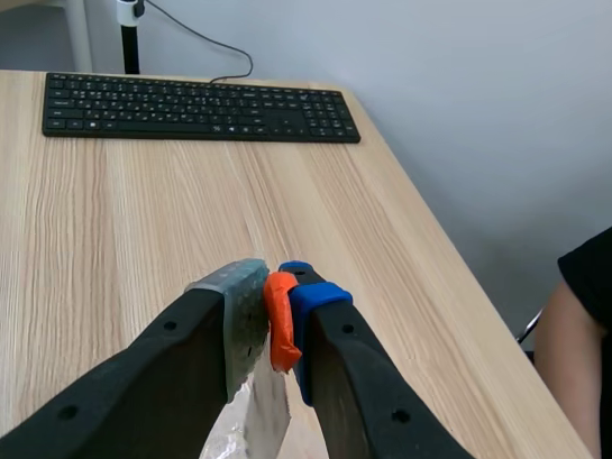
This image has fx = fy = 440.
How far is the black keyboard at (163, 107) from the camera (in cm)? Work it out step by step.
True size ≈ 40.8 cm
Edges: (44, 104), (350, 114)
Apparent size = sqrt((350 - 44)^2 + (114 - 104)^2) = 306 px
Distance from the camera = focal length * true size / apparent size = 440 * 40.8 / 306 = 58.7 cm
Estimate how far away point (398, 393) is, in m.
0.071
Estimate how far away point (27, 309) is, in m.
0.380
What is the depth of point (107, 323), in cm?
38.9
